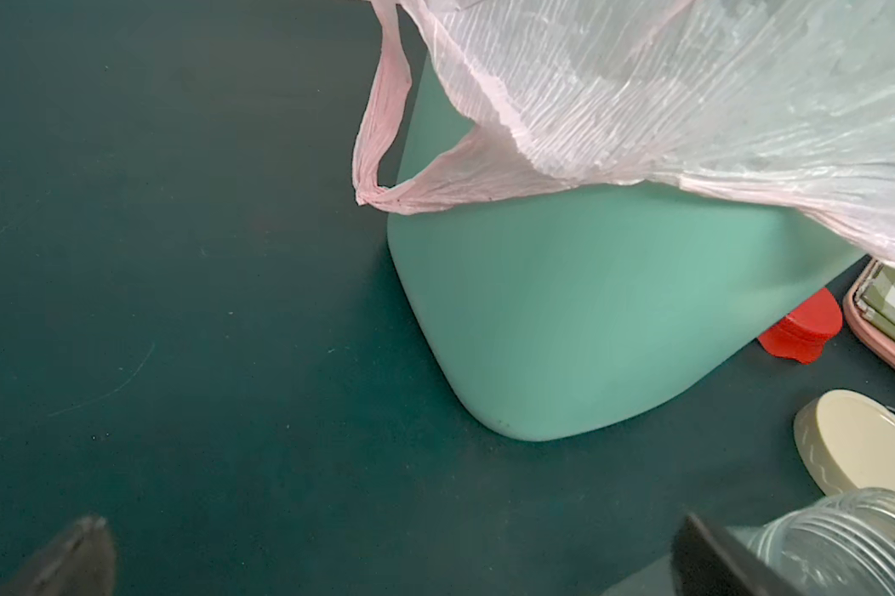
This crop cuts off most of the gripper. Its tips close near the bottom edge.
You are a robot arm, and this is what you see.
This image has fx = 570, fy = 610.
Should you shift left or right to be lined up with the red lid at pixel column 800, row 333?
Right.
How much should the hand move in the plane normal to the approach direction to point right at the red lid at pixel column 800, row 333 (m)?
Move the gripper 0.287 m to the right and 0.152 m down.
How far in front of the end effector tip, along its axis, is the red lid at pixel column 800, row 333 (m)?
0.266 m more.
